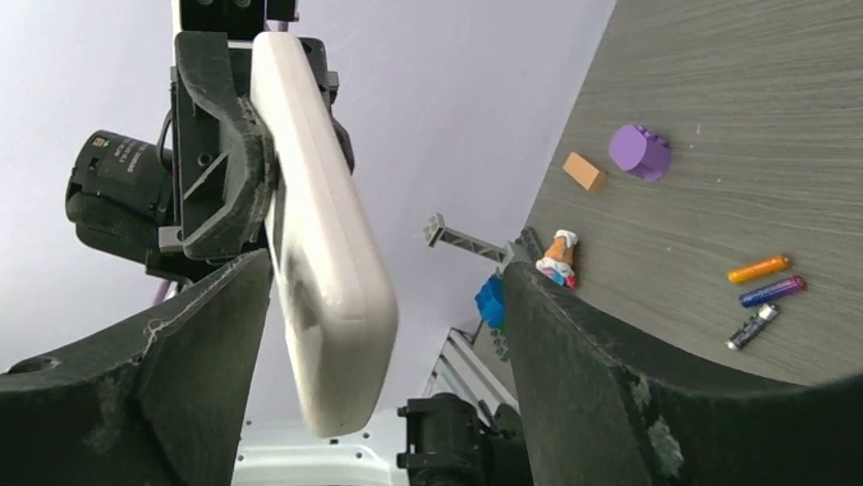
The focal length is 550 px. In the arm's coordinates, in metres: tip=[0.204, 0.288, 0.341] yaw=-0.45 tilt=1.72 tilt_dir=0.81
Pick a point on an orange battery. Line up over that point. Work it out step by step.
Orange battery: pixel (776, 264)
Where the gripper would land: (383, 271)
Offset right in the picture ≈ -0.008 m (measured parallel to the ground, though from here the point appears right of the landing spot)
Offset up in the picture ≈ 0.195 m
Picture right, in the arm's axes = (cos(yaw), sin(yaw)) = (cos(-0.45), sin(-0.45)) = (0.900, -0.435)
Picture up, in the arm's axes = (-sin(yaw), cos(yaw)) = (0.435, 0.900)
Move = offset right × picture right + offset up × picture up = -0.008 × (0.900, -0.435) + 0.195 × (0.435, 0.900) = (0.078, 0.179) m
Target = tip + move = (0.204, 0.288) + (0.078, 0.179) = (0.282, 0.467) m
Length of the move = √(0.078² + 0.179²) = 0.195 m
Already lined up (within 0.02 m)? 0.195 ≥ 0.02, so no
